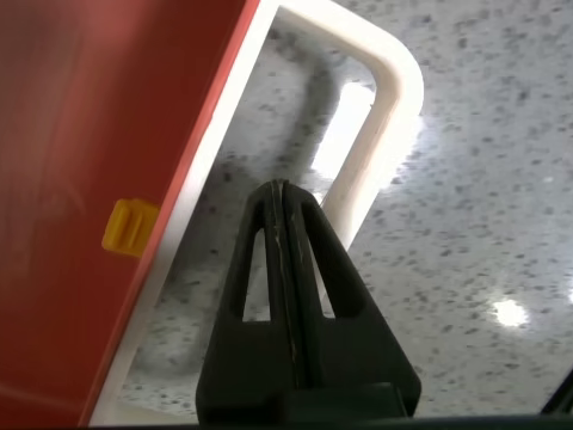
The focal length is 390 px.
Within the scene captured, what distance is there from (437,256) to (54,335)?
6.19 inches

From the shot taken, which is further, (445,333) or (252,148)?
(445,333)

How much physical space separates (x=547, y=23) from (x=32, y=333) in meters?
0.22

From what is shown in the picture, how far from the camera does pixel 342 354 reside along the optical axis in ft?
0.23

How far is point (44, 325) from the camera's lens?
0.13m

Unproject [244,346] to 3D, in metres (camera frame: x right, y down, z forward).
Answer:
(-0.008, 0.025, 0.071)

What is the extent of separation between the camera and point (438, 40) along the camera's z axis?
145mm

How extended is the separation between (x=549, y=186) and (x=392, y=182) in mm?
72

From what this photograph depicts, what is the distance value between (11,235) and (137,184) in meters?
0.05

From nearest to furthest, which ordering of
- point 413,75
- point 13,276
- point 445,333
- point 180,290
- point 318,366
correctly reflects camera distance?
point 318,366
point 413,75
point 13,276
point 180,290
point 445,333

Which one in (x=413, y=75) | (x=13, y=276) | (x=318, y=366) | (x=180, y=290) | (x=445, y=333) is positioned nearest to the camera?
(x=318, y=366)

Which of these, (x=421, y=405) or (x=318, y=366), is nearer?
(x=318, y=366)

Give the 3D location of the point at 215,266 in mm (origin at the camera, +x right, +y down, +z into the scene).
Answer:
(-28, 21, 152)

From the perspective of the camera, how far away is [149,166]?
12.4cm

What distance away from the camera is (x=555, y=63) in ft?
0.52

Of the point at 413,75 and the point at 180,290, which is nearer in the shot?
the point at 413,75

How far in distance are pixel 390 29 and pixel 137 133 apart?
96 mm

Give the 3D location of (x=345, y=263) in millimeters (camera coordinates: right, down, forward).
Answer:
(13, 11, 90)

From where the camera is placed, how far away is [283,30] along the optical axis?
13.2 centimetres

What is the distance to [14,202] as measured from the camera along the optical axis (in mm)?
119

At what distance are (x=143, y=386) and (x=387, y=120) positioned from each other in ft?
0.47

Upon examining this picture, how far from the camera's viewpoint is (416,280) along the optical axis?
0.17 metres

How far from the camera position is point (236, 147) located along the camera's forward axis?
140mm
